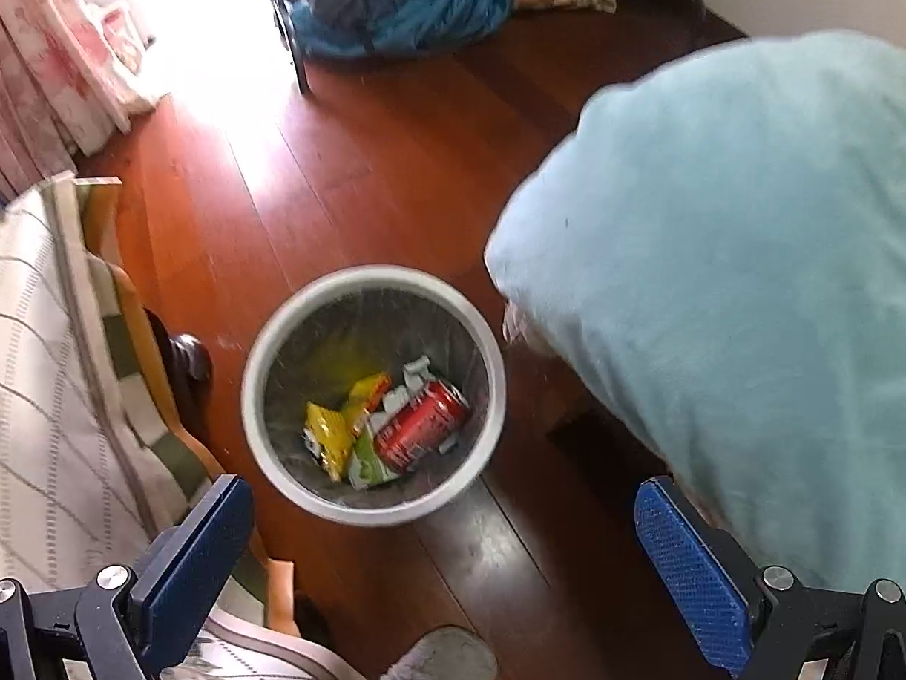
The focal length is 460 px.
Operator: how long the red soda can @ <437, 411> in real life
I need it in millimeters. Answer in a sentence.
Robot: The maximum extent of the red soda can @ <437, 411> is roughly 119 mm.
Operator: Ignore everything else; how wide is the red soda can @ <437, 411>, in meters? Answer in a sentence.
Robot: The true width of the red soda can @ <437, 411> is 0.059 m.
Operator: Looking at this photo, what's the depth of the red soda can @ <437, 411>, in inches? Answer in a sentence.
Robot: The camera sees the red soda can @ <437, 411> at a depth of 20.0 in.
